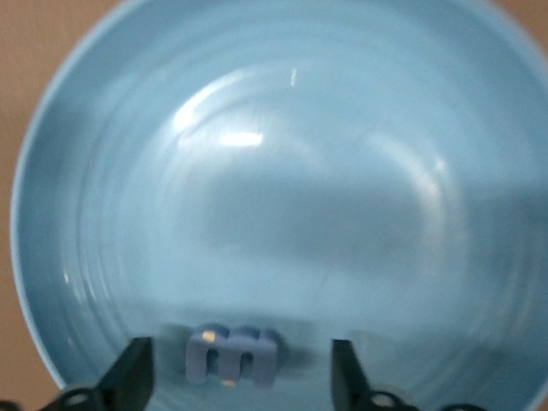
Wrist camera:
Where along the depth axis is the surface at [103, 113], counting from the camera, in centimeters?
Roughly 14.8 cm.
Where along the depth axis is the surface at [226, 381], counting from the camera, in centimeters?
Roughly 16.2 cm.
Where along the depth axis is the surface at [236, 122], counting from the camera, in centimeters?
Roughly 15.5 cm.
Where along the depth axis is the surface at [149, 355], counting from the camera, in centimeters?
Roughly 15.0 cm.
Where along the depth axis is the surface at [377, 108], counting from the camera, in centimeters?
Roughly 15.2 cm.
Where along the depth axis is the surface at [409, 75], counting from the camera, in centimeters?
Roughly 14.8 cm.
